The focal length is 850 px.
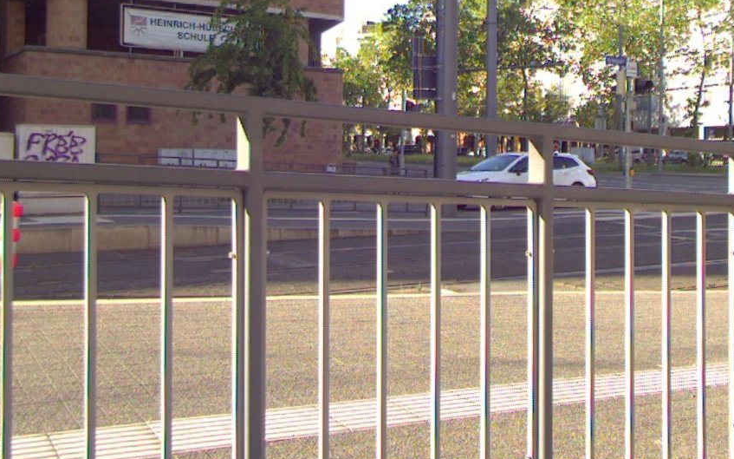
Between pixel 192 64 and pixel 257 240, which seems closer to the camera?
pixel 257 240

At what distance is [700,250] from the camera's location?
1136cm

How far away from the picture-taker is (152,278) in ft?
28.0

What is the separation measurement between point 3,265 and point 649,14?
199ft

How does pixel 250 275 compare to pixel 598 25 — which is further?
pixel 598 25

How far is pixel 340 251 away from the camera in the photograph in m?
10.8

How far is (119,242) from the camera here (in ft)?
37.1

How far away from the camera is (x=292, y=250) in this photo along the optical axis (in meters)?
10.9

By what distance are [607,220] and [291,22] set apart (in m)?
14.3

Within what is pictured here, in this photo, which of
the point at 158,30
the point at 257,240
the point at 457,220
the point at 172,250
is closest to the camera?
the point at 172,250

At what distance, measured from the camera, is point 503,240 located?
12077mm

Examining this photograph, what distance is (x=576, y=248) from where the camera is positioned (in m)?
11.2

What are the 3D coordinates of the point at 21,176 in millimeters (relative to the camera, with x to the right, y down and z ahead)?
(-5328, -792, 13184)

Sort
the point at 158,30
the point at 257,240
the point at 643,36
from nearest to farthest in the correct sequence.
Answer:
the point at 257,240
the point at 158,30
the point at 643,36

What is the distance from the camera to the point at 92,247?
426 inches

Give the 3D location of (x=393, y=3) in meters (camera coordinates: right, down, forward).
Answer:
(2.27, -18.28, 70.26)

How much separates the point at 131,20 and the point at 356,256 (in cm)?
2192

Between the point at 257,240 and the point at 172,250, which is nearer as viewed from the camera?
the point at 172,250

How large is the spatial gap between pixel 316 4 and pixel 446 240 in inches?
914

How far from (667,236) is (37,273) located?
29.8 feet

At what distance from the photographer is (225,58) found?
27.2 m

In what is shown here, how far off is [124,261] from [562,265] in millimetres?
5034

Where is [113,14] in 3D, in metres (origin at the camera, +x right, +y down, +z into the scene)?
(-10.55, -8.57, 34.82)
